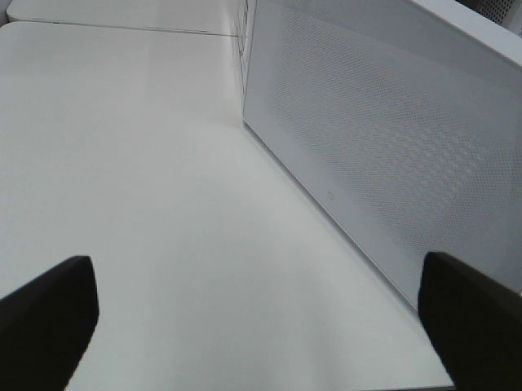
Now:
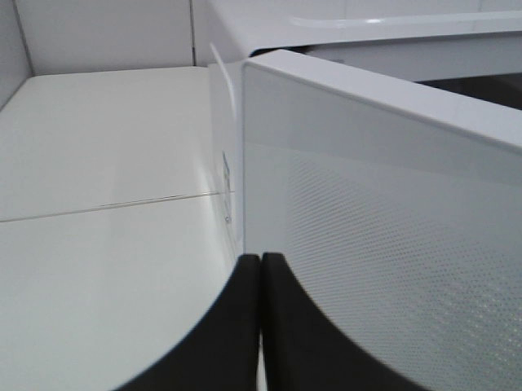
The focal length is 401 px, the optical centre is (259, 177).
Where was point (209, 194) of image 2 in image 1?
[230, 35]
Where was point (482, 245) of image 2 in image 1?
[366, 41]
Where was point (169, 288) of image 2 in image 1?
[194, 90]
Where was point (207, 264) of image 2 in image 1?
[222, 81]
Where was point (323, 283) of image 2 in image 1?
[292, 77]
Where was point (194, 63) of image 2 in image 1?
out of view
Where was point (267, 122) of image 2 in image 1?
out of view
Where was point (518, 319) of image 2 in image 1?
[374, 81]
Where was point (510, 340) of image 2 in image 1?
[369, 94]
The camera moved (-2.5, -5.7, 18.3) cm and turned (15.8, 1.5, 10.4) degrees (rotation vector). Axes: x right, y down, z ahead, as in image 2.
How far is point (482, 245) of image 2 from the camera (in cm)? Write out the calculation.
Same point in image 1: (366, 41)
Lens distortion: small
Corrected for the turn = (366, 41) rotated by (-15.8, -1.5, -10.4) degrees = (334, 142)
Parallax in x = 334 - 482 = -148 px
Pixels from centre = 334 - 259 = 75 px
Depth = (focal length · move right - pixels from centre · move ahead) / parallax = (401 · (-2.5) - 75 · 18.3) / (-148) = (-1002.5 - 1372.5) / (-148) = -2375 / (-148) = 16.0 cm
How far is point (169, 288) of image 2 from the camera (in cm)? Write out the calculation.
Same point in image 1: (194, 90)
Lens distortion: small
Corrected for the turn = (194, 90) rotated by (-15.8, -1.5, -10.4) degrees = (180, 215)
Parallax in y = 215 - 288 = -73 px
Pixels from centre = 215 - 177 = 38 px
Depth = (focal length · move down - pixels from centre · move ahead) / parallax = (401 · (-5.7) - 38 · 18.3) / (-73) = (-2285.7 - 695.4) / (-73) = -2981.1 / (-73) = 40.8 cm
